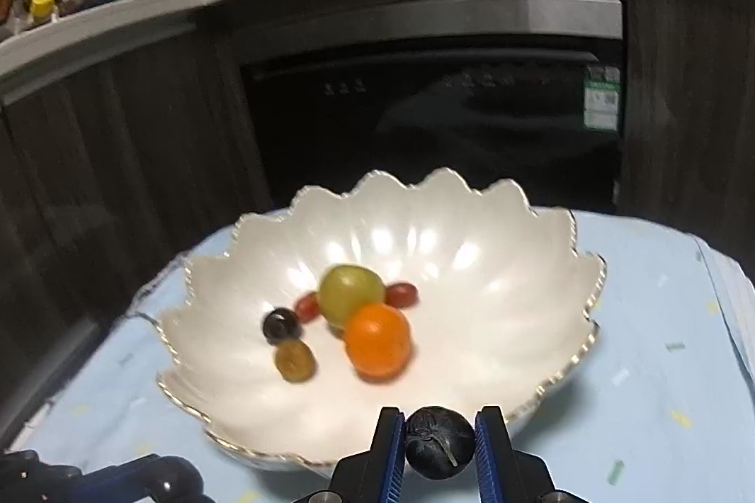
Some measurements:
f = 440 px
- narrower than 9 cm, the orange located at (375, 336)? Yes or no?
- Yes.
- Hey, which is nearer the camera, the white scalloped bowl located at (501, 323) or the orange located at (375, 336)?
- The orange.
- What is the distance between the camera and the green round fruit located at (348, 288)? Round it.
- Around 28 cm.
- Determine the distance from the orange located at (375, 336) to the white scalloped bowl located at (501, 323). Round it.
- Around 9 cm.
